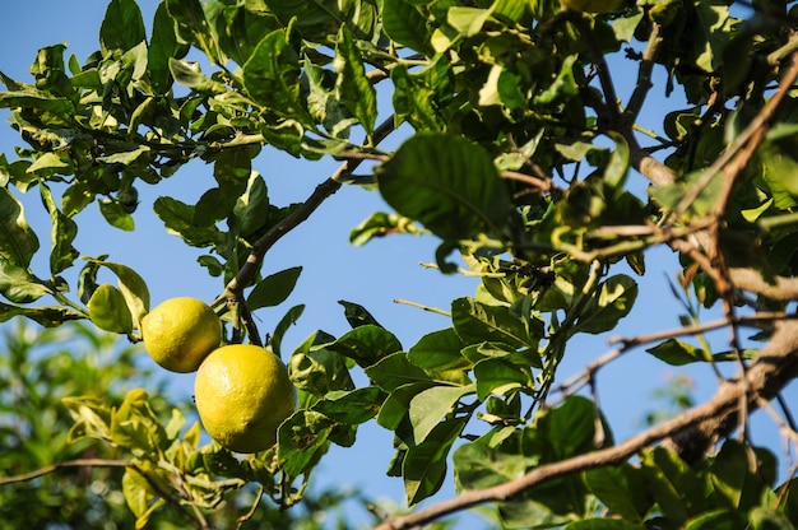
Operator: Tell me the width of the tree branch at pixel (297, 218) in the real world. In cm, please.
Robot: Around 1.1 cm.
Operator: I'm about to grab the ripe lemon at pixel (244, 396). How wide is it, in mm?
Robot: Around 70 mm.
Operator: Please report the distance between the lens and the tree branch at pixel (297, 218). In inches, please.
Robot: Around 40.4 in.
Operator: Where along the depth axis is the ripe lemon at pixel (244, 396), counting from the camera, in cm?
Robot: Around 97.2 cm.
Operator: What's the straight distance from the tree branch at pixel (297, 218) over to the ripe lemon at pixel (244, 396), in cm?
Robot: Around 14.2 cm.
